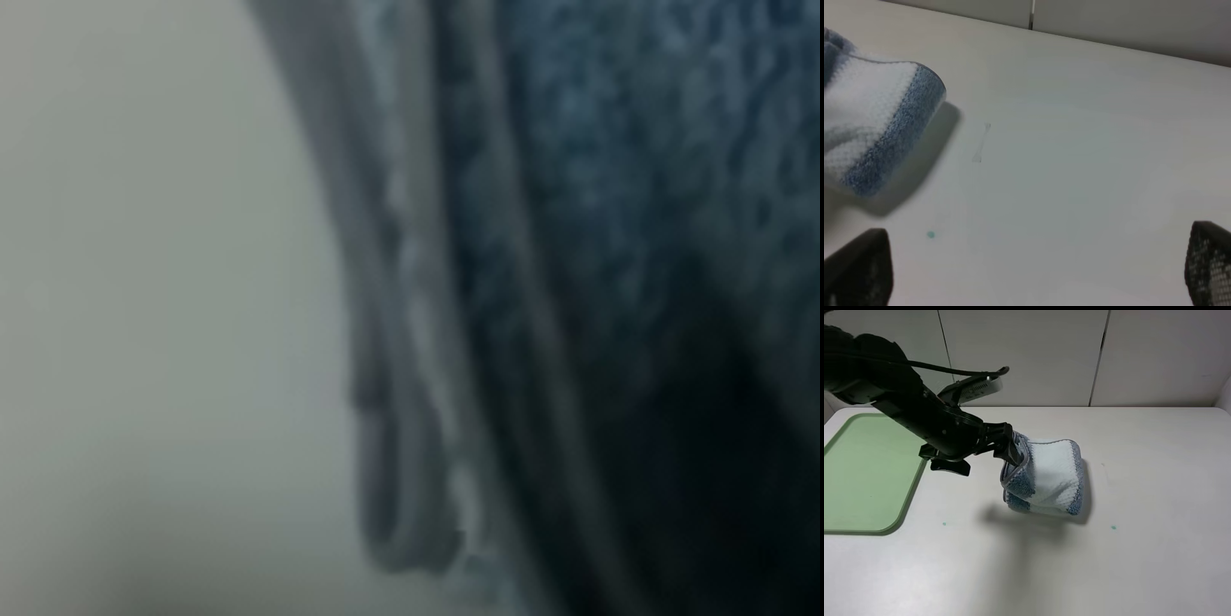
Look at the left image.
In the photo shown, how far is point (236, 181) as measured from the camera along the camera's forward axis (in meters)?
0.232

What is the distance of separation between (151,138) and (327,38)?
0.028 metres

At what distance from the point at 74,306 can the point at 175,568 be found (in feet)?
0.115

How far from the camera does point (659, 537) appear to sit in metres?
0.183

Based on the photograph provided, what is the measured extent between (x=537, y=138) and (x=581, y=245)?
0.45 inches

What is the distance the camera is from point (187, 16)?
0.753ft

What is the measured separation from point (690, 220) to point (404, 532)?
72mm

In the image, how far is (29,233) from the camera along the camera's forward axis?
8.86 inches

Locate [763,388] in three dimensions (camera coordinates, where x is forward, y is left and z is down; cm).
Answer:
(17.8, -3.4, 0.8)

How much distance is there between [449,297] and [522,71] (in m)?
0.024

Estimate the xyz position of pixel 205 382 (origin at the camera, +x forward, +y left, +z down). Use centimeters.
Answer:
(23.3, 2.5, 0.9)

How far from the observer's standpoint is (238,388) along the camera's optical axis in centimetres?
23.4

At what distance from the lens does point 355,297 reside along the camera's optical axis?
226 millimetres

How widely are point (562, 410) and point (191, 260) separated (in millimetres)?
67

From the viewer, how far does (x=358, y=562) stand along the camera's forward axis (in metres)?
0.241

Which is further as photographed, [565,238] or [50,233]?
[50,233]

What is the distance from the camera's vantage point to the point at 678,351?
0.181m

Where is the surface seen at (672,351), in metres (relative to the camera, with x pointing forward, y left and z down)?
(0.181, -0.026, 0.004)

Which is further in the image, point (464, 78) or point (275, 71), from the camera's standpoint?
point (275, 71)

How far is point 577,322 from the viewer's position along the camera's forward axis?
0.597 ft

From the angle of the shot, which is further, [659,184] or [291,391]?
[291,391]
